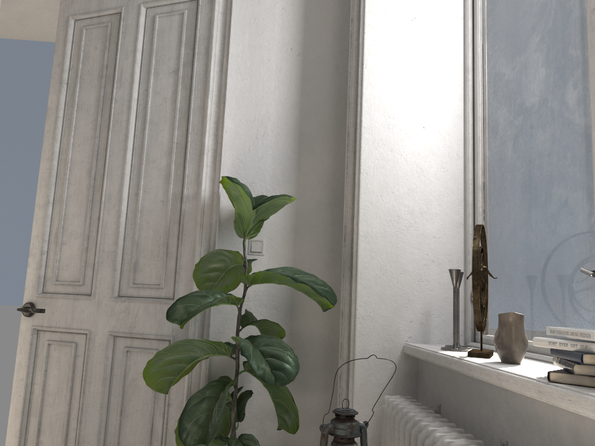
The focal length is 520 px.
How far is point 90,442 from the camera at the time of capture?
8.23 ft

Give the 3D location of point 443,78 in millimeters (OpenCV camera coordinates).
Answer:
(650, -667, 2301)

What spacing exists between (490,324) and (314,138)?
1214 mm

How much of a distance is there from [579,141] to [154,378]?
1813 millimetres

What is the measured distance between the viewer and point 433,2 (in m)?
2.35

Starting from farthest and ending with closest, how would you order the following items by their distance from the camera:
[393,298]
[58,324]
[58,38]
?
[58,38], [58,324], [393,298]

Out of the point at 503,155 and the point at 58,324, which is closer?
the point at 503,155

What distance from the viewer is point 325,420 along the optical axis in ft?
7.88

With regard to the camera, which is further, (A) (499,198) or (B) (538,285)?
(A) (499,198)

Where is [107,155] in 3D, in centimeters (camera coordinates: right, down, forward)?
(-101, -38, 274)

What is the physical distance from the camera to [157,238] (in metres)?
2.59

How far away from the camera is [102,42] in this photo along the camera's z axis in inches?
115

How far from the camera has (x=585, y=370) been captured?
40.0 inches

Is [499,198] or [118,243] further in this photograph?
[118,243]

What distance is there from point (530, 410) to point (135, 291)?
6.31 feet

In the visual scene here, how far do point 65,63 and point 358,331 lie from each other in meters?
2.25

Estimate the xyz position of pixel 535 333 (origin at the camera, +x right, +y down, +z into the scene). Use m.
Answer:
(0.78, 0.35, 1.69)

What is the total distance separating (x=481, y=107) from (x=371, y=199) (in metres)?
0.62

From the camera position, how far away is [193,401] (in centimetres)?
190

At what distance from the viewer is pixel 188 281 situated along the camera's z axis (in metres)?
2.47

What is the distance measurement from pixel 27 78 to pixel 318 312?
41.6 m

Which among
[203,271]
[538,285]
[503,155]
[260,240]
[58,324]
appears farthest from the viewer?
[58,324]

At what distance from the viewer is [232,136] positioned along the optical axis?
2.57m
